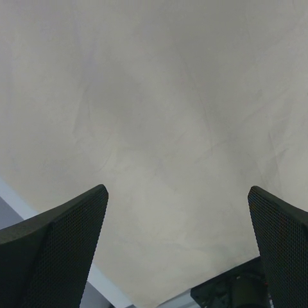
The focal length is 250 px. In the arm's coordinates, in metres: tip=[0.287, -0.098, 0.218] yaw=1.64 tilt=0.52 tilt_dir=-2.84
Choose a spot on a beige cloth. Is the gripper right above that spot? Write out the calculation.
Beige cloth: pixel (175, 96)
Where the gripper would land: (198, 119)
Error right in the image: about -0.031 m
Error up in the image: about 0.030 m
Image right, in the arm's axes = (cos(yaw), sin(yaw)) = (cos(1.64), sin(1.64)) = (-0.069, 0.998)
Image up, in the arm's axes = (-sin(yaw), cos(yaw)) = (-0.998, -0.069)
Move = error right * image right + error up * image up = -0.031 * (-0.069, 0.998) + 0.030 * (-0.998, -0.069) = (-0.028, -0.033) m
Target = tip + move = (0.287, -0.098) + (-0.028, -0.033) = (0.259, -0.131) m
Length of the move = sqrt((-0.028)^2 + (-0.033)^2) = 0.043 m
Lined up (within 0.02 m)? 0.043 >= 0.02, so no
